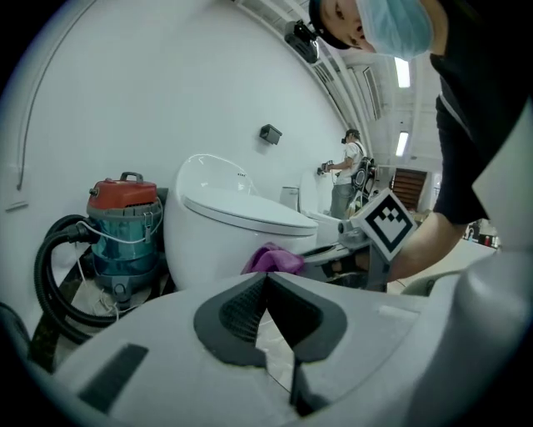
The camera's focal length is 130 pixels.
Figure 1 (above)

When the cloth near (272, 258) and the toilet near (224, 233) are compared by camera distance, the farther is the toilet.
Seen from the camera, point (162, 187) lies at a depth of 64 cm.
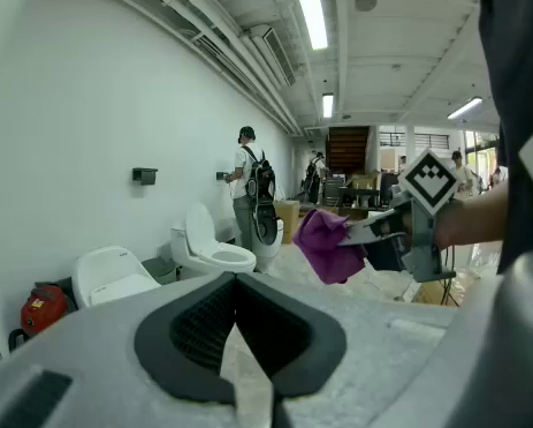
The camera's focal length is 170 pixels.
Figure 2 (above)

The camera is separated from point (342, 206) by 493 cm.
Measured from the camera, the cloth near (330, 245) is 27 cm away.
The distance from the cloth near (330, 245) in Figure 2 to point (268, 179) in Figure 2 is 162 cm.
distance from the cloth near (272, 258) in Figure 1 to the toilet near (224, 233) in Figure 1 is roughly 10 cm
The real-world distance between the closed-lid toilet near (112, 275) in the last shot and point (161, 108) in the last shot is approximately 141 cm.
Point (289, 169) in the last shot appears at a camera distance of 586 cm.
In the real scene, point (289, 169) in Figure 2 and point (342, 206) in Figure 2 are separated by 212 cm, point to point.
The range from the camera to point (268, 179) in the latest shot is 183 cm.
